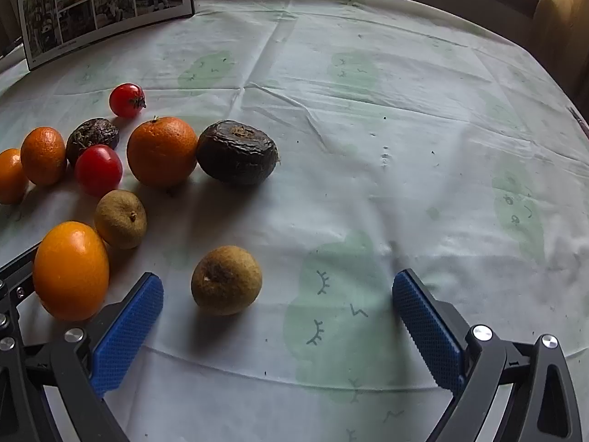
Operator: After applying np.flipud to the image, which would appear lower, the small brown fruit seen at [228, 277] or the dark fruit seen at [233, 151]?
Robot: The dark fruit.
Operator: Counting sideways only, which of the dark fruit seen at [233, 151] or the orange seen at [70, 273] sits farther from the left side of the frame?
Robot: The dark fruit.
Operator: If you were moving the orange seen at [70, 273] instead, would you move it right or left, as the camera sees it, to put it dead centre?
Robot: Right.
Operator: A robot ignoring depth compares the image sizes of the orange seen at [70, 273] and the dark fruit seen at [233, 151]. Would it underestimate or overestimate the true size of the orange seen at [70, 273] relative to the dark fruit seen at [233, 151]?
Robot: Overestimate.
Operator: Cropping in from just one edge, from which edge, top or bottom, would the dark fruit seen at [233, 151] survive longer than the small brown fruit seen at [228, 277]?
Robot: Bottom.
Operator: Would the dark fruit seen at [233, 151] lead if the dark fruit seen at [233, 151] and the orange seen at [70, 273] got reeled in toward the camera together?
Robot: No.
